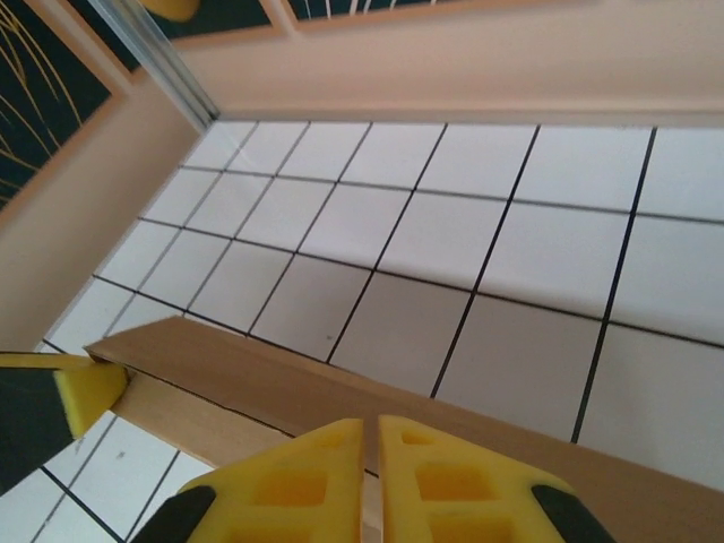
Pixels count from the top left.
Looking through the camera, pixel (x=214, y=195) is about 0.599 m away.
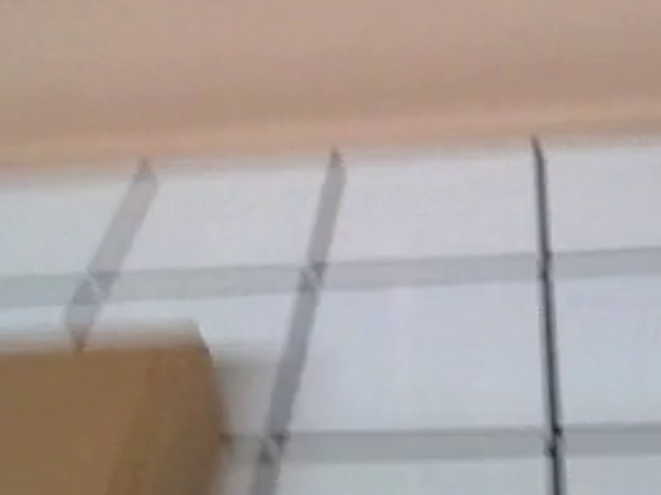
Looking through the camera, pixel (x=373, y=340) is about 0.394 m away.
